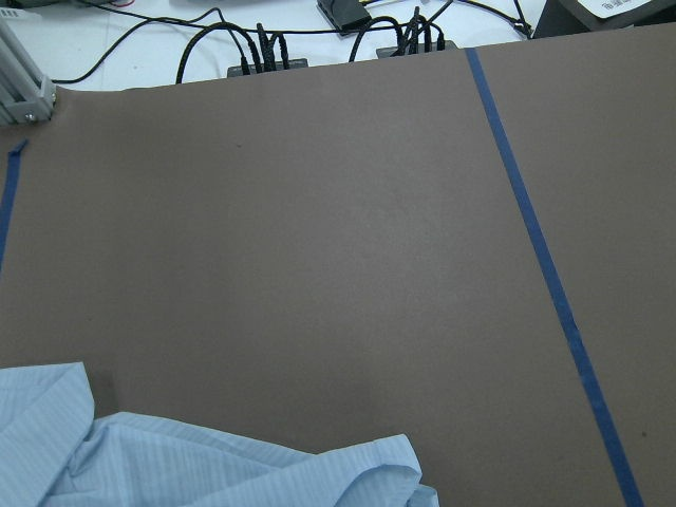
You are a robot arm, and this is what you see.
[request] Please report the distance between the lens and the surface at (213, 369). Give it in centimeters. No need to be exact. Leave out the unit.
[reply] 32
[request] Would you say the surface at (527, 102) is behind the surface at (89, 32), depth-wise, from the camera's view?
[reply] no
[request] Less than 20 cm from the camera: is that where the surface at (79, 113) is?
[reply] no
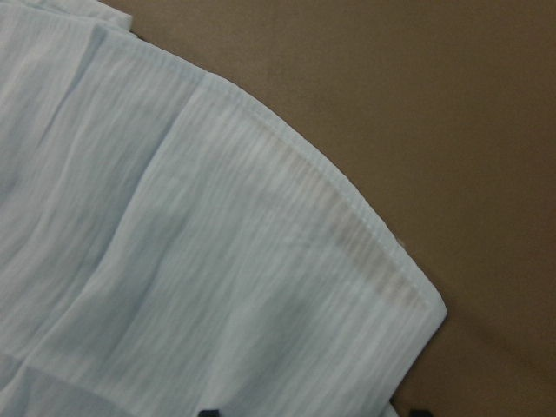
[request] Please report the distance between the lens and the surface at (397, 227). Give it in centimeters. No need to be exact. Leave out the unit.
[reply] 17
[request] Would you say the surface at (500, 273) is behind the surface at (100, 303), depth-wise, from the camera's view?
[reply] no
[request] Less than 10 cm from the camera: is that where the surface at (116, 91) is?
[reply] no
